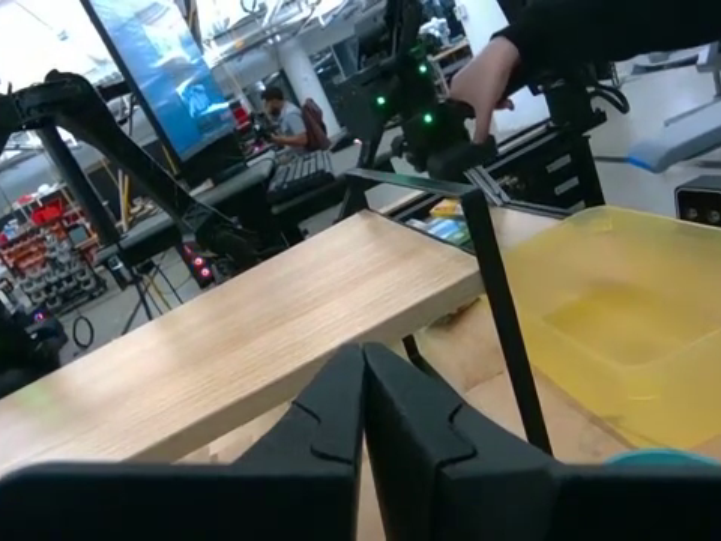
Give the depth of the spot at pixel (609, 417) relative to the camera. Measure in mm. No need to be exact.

298

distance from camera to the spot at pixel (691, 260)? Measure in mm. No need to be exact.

327

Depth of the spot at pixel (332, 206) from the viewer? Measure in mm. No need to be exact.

1102

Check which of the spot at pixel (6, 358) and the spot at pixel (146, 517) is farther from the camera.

spot at pixel (6, 358)

